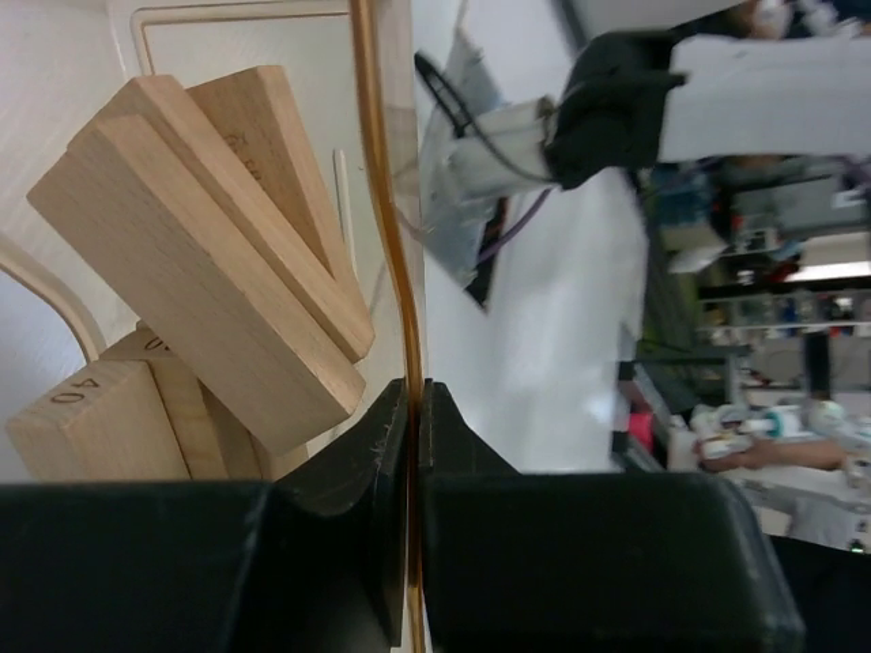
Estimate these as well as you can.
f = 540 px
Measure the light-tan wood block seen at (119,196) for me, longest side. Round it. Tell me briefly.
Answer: 3 in, roughly.
